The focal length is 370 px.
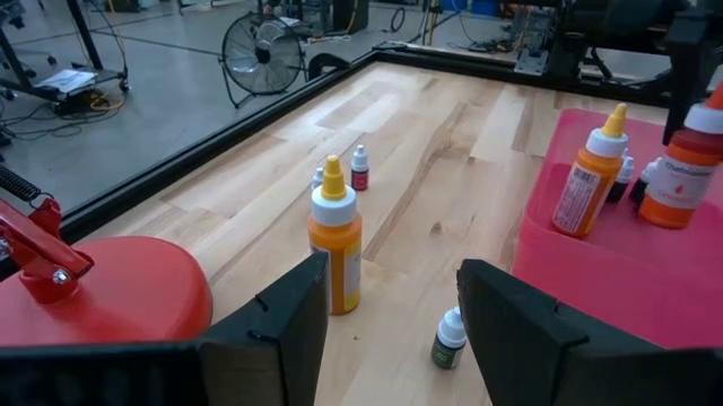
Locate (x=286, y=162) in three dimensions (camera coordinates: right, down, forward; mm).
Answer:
(-95, -53, 442)

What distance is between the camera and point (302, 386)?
79 mm

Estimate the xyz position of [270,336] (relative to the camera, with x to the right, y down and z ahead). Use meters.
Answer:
(-0.016, 0.022, 0.062)

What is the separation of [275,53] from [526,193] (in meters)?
1.506

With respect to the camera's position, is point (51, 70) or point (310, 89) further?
point (51, 70)

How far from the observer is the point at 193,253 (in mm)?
320

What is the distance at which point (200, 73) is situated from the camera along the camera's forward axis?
2.432 metres

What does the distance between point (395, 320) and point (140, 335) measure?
0.550 ft

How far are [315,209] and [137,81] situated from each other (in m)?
2.639

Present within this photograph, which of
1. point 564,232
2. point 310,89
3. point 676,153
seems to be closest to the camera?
point 676,153

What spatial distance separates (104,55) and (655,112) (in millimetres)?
2977

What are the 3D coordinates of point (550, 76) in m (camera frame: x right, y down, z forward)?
(0.336, -0.236, 0.656)

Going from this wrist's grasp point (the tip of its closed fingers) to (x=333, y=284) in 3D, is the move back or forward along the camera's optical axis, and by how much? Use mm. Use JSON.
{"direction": "forward", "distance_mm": 142}

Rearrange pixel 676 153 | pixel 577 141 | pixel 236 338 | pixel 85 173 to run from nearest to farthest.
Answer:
pixel 236 338, pixel 676 153, pixel 577 141, pixel 85 173

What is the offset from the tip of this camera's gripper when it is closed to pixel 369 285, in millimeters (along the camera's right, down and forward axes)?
(-6, 45, 186)

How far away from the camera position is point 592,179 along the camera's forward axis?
1.004 ft

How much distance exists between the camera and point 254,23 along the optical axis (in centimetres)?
165.2

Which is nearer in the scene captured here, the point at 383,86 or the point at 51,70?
the point at 383,86

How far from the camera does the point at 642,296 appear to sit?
25.5cm

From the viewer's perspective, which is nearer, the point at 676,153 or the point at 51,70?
the point at 676,153

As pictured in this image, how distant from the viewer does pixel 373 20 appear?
109.20 inches

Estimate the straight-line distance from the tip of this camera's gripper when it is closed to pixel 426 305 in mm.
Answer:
185

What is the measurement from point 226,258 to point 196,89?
2.238 m

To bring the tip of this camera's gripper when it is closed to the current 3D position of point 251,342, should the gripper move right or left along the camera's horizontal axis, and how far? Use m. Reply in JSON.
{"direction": "left", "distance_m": 0.029}

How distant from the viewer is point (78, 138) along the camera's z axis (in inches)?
67.56

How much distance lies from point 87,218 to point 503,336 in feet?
1.265

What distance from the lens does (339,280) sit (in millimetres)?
249
